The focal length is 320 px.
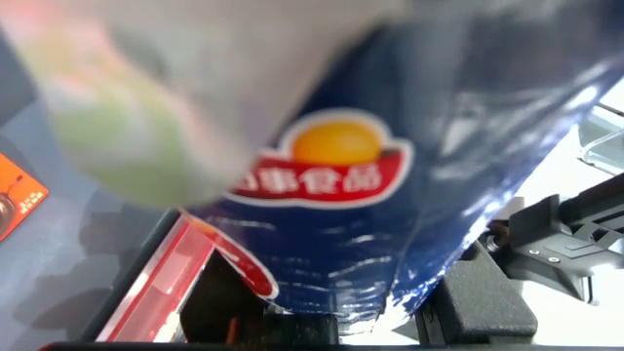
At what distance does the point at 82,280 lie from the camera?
0.170 meters

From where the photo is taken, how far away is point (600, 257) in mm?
249

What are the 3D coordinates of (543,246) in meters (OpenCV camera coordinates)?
(0.190, 0.054, 0.258)

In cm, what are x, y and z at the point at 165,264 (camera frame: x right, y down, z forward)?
(-8.8, 5.0, 18.9)

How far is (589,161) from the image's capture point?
3.200 feet

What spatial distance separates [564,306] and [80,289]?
1.195 ft

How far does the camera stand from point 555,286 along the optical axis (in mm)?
281

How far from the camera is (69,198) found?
0.186 metres

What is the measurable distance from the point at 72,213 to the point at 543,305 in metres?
0.363

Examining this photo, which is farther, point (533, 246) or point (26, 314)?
point (533, 246)

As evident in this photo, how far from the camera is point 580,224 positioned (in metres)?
0.232

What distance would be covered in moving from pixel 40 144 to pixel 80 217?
0.056m

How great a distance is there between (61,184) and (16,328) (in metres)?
0.077

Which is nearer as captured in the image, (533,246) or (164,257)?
(164,257)

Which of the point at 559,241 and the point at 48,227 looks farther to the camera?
the point at 559,241

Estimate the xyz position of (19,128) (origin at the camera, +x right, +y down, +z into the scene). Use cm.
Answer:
(-18.2, -3.2, 19.5)

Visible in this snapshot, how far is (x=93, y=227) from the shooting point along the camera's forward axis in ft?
0.600

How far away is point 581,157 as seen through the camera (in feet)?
3.205

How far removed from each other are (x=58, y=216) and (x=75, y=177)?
26mm

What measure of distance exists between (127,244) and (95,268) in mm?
20

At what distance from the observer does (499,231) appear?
0.978ft
